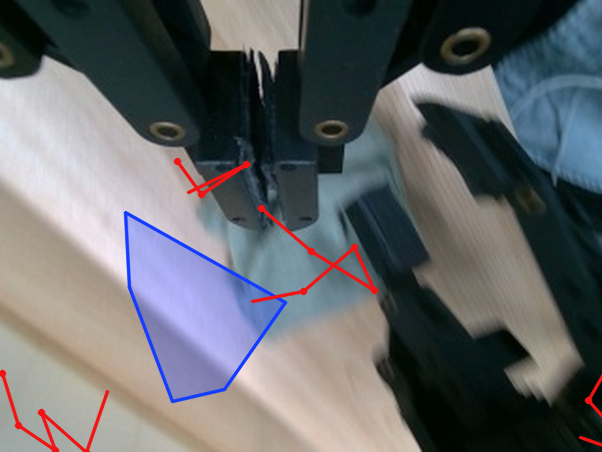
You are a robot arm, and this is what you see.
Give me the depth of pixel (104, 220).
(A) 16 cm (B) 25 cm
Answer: (A)
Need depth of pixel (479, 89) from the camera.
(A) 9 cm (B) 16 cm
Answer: (B)
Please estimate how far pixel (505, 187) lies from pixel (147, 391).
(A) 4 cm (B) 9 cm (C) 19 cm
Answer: (C)
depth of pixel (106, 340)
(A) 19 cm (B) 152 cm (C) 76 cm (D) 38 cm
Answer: (A)
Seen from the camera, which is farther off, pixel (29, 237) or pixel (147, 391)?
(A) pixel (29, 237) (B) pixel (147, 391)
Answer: (B)
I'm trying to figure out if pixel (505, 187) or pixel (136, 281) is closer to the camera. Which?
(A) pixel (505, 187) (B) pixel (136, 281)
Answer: (A)
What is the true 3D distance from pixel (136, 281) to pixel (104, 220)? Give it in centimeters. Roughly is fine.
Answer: 3 cm.
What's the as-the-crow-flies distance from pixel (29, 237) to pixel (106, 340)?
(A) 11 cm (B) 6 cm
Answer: (B)
